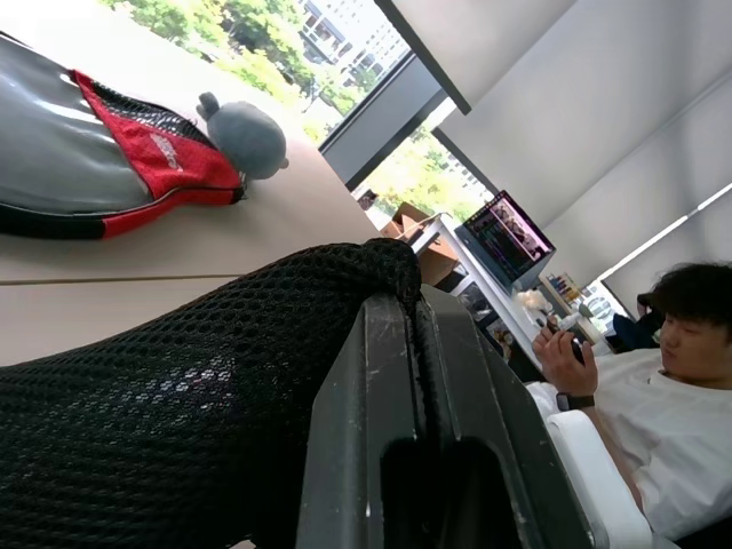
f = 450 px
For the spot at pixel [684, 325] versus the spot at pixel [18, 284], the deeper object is the spot at pixel [684, 325].
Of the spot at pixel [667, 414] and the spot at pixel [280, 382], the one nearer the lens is the spot at pixel [280, 382].
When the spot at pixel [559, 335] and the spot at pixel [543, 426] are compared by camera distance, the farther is the spot at pixel [559, 335].
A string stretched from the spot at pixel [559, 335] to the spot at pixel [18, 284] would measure 894 millimeters.
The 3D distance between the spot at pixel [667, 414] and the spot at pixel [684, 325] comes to 183 millimeters.
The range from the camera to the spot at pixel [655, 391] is 986 millimeters.
